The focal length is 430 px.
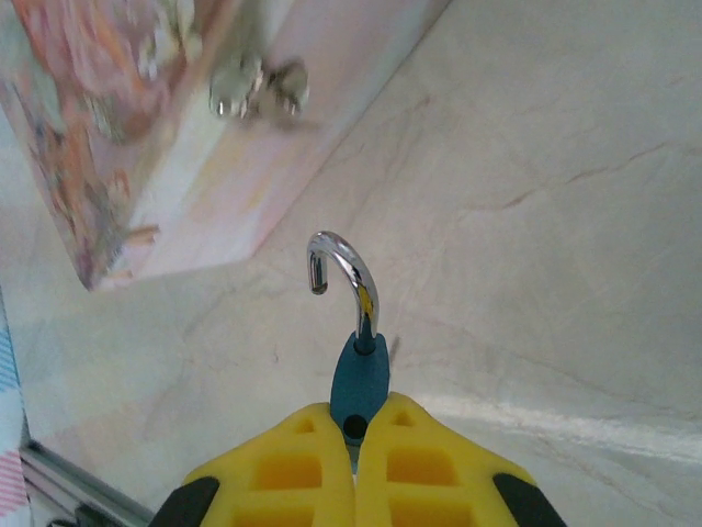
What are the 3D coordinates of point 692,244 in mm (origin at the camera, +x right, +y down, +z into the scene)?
(105, -6, 129)

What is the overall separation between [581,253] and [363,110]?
106 millimetres

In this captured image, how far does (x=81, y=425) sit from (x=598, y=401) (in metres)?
0.497

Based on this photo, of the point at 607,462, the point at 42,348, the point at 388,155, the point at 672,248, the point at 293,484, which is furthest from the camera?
the point at 42,348

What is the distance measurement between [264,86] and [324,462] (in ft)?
0.372

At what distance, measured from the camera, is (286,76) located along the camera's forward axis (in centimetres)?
13.9

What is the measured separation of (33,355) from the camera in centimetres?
52.2

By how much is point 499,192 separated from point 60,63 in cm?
18.4

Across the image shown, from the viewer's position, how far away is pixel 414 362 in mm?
195

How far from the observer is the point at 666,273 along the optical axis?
0.440ft

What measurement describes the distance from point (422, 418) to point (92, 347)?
419mm

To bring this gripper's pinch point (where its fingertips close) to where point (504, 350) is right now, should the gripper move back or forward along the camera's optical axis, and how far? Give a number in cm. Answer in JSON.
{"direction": "forward", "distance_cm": 7.7}

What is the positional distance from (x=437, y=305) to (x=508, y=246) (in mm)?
39

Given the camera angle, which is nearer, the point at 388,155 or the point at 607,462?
the point at 607,462

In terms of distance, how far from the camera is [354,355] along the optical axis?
0.301 ft

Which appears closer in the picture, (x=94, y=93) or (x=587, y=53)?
(x=587, y=53)

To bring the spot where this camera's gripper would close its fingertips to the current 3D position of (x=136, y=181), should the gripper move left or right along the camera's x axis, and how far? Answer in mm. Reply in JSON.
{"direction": "left", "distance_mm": 76}

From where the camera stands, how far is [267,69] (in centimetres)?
13.1

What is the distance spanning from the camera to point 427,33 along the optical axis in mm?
169

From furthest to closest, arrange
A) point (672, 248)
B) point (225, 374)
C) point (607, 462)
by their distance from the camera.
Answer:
point (225, 374) → point (607, 462) → point (672, 248)

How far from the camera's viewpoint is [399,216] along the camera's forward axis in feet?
0.619

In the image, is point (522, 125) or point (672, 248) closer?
point (672, 248)

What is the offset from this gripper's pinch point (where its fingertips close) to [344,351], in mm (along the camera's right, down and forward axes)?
(-2, -16, 1)

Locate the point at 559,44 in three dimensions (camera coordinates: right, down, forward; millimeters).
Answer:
(71, -73, 142)

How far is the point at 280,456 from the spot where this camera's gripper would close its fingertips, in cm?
2.6

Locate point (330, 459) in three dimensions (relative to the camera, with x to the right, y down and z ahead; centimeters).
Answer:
(-0.2, 3.1, 6.8)

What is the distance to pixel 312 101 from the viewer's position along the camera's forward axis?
0.522ft
